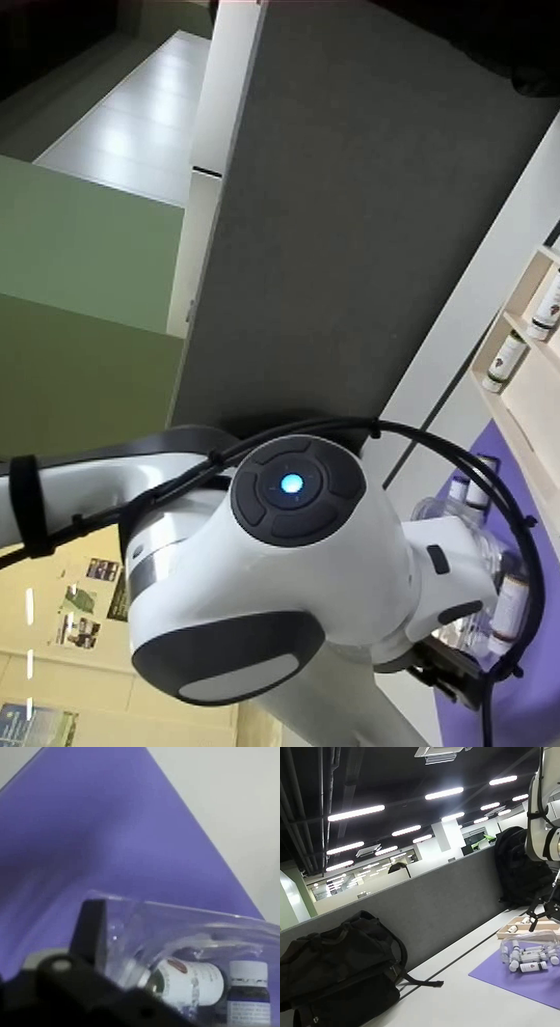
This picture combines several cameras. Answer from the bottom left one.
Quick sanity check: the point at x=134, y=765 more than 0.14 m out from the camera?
yep
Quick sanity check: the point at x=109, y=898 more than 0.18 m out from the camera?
yep
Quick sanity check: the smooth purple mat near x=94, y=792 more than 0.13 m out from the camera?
yep
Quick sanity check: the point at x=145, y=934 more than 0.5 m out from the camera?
nope
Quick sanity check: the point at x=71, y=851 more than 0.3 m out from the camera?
nope
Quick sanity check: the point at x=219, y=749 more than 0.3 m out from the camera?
yep
